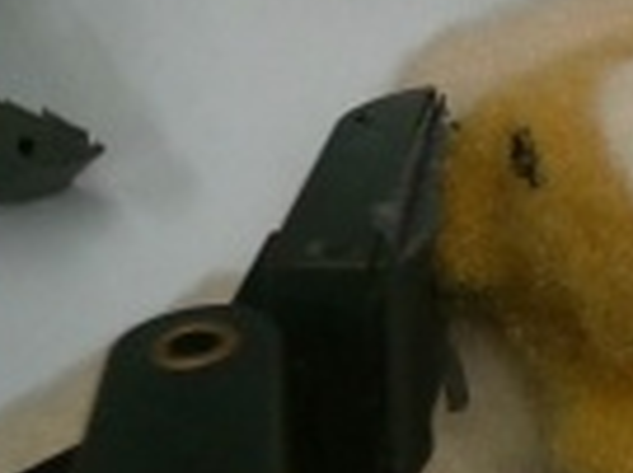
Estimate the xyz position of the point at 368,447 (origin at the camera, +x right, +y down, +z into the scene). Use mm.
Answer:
(4, 15, 74)

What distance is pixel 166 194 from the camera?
0.189 meters

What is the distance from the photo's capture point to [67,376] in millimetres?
177

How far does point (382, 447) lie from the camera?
7.4 centimetres

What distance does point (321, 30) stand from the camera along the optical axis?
0.196m

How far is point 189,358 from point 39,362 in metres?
0.117

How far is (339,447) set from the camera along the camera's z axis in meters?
0.075

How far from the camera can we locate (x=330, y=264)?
7.3 centimetres

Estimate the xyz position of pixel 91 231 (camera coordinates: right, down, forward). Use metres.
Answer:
(-0.037, -0.001, 0.190)

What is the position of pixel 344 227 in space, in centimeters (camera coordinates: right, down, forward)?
(0.2, -0.1, 7.7)

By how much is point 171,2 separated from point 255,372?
152mm

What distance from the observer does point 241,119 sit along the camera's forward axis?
0.192 m

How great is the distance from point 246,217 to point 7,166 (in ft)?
0.125

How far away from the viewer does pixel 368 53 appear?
0.191m

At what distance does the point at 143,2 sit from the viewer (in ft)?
0.686
